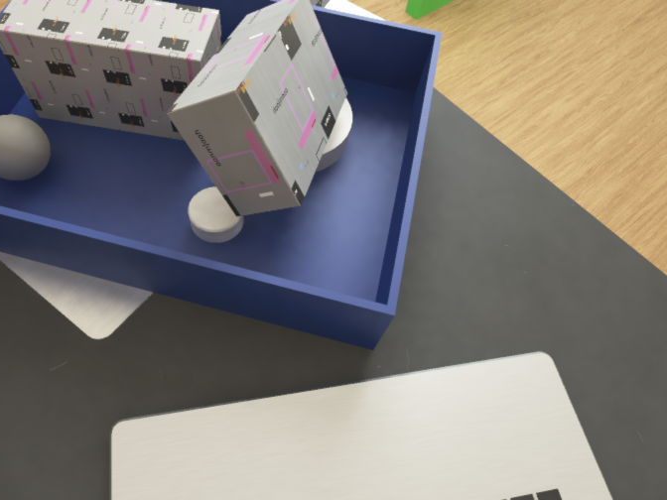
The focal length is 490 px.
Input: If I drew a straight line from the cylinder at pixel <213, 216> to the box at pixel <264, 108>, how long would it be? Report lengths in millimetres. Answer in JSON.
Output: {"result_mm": 117}
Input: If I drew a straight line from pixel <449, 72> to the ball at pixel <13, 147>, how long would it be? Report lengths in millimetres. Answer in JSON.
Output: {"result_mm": 1715}
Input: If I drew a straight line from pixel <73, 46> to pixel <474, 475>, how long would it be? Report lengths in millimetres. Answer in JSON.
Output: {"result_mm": 448}
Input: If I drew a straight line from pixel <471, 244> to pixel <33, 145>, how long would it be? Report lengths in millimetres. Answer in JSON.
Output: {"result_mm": 393}
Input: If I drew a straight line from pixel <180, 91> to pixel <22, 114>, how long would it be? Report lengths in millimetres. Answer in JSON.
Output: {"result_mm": 182}
